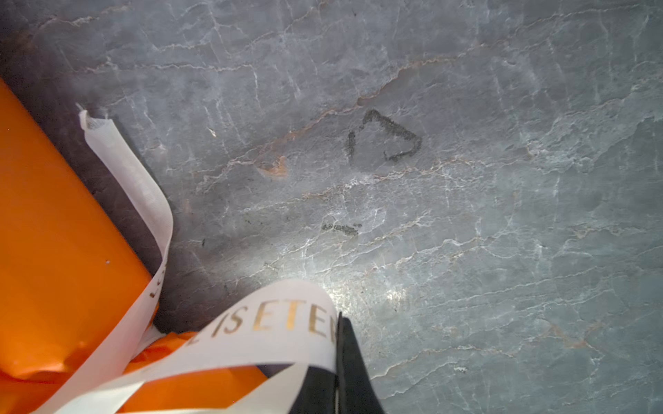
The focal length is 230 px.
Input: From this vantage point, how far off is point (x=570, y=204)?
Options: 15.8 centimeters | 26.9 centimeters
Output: 15.8 centimeters
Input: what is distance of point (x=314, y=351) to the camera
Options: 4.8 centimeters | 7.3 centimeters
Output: 7.3 centimeters
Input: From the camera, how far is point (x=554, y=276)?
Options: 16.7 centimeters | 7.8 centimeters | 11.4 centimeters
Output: 16.7 centimeters
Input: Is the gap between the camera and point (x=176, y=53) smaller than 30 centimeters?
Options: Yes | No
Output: Yes
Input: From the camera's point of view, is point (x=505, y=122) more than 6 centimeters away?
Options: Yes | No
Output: Yes
